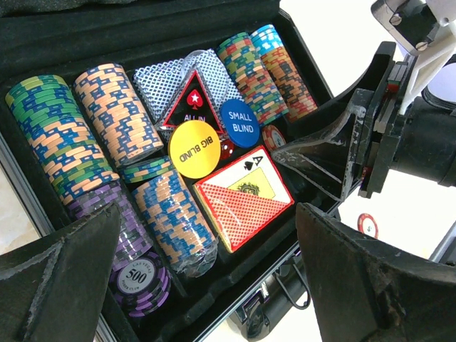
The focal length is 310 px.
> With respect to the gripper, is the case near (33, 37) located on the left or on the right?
Left!
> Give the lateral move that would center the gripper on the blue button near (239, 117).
Maybe 2.9 cm to the right.
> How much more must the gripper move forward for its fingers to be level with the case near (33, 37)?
It's 9.8 cm.
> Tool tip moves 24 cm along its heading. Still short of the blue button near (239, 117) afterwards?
No
